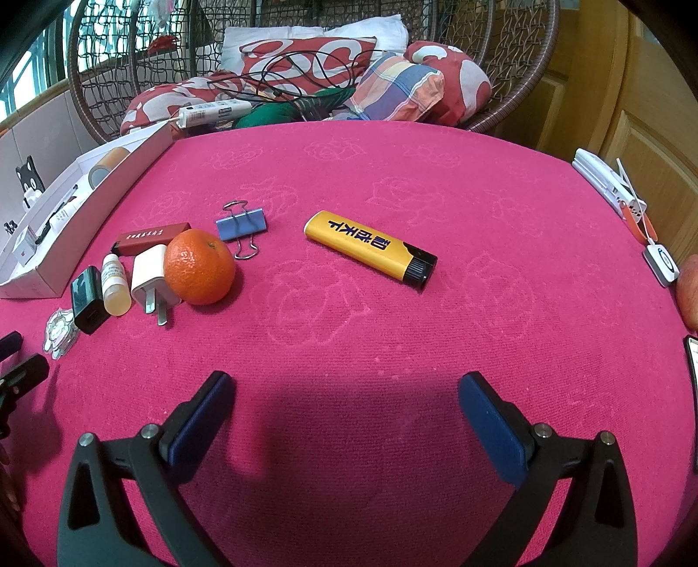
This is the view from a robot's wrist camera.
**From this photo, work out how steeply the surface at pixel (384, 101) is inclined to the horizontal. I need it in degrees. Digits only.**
50

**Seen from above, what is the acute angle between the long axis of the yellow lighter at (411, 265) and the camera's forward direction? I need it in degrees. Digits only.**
59

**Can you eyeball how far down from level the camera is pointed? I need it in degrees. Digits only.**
52

